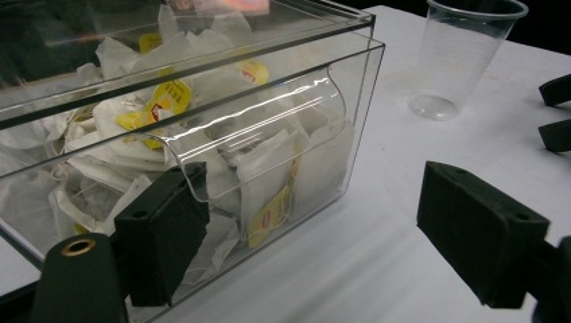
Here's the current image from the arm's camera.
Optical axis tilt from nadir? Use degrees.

48 degrees

